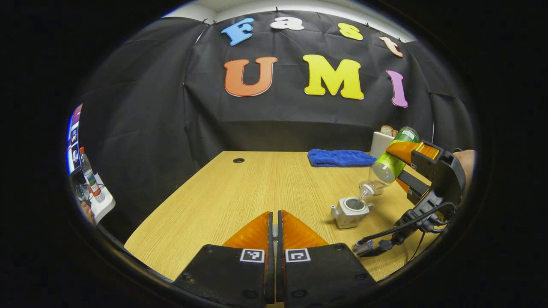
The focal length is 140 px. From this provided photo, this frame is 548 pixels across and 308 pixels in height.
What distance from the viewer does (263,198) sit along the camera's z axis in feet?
1.073

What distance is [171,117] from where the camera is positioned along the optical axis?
0.535 m

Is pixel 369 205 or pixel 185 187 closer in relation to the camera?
pixel 369 205

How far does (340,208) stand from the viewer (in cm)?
20.9

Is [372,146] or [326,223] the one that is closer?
[326,223]

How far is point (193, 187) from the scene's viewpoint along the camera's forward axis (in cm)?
35.0

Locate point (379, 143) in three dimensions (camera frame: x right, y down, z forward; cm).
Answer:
(51.2, -7.8, 51.3)

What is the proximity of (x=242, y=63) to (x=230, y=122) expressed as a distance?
0.394 metres

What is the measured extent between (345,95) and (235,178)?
2.277ft

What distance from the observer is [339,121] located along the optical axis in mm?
631

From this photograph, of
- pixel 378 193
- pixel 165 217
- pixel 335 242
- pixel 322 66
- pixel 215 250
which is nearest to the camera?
pixel 215 250

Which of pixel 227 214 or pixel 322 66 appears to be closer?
pixel 227 214

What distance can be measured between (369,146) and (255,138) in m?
0.653

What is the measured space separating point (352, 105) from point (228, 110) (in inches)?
25.93

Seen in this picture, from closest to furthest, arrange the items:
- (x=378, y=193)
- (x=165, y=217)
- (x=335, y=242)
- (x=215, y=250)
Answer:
(x=215, y=250), (x=335, y=242), (x=165, y=217), (x=378, y=193)

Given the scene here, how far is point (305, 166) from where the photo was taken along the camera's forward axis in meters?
0.532

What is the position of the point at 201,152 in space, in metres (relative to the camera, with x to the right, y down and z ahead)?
(-0.422, -0.029, 0.719)

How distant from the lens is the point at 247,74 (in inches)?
23.28

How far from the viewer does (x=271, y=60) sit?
0.565 meters

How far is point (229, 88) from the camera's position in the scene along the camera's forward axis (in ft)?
2.003

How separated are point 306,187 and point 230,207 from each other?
0.222 meters

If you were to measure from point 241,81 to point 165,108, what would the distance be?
0.424 meters

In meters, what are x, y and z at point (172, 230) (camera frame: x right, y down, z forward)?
(-0.203, 0.167, 0.178)
